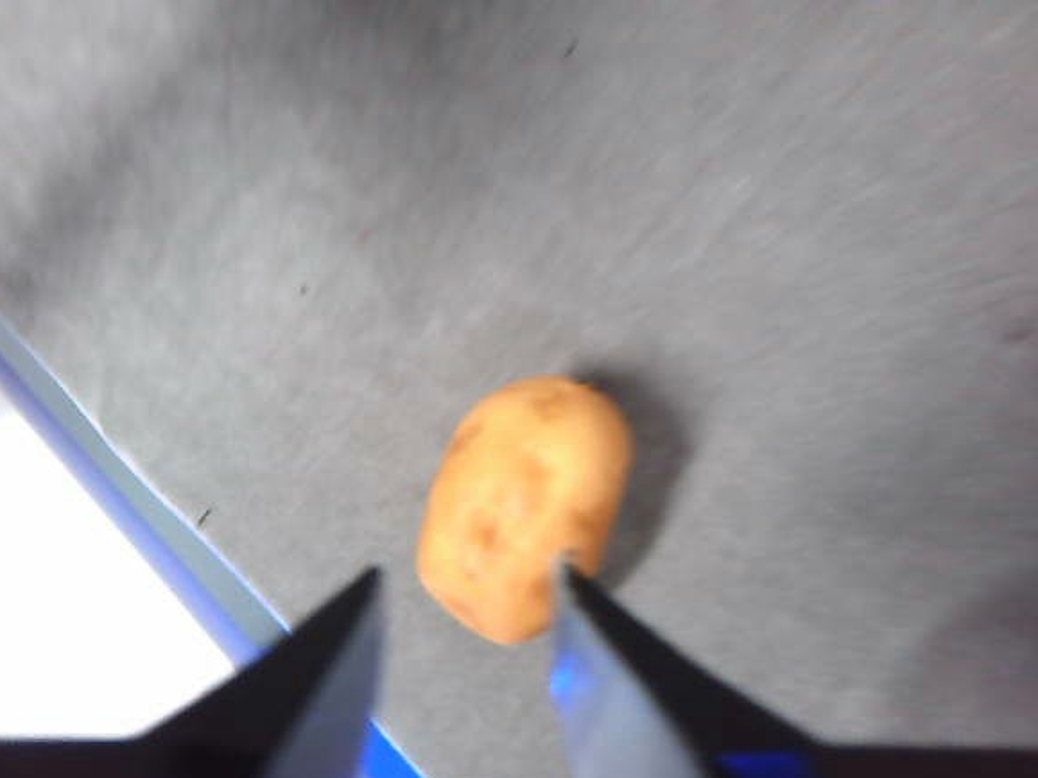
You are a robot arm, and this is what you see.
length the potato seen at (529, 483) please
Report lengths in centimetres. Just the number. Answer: 9.1
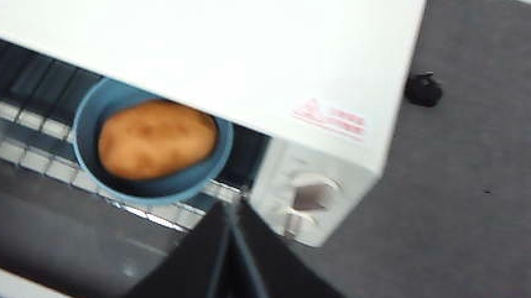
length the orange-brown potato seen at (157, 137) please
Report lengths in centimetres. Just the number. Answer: 8.9
